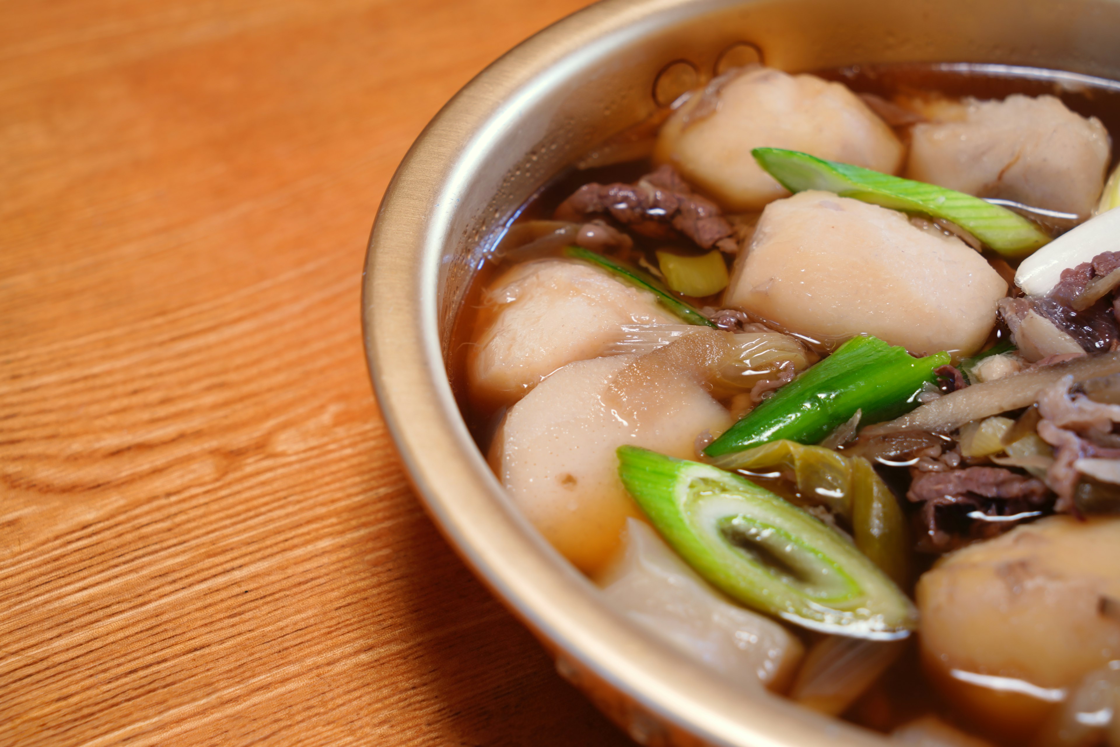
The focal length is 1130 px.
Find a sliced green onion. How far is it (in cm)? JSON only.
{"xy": [905, 197], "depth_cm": 20.5}
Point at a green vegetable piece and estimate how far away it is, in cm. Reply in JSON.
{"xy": [764, 549], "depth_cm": 16.9}
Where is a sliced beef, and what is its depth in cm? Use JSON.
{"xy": [654, 208], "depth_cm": 21.8}
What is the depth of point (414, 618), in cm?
18.4
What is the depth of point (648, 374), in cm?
18.5
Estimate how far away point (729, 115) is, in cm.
22.3
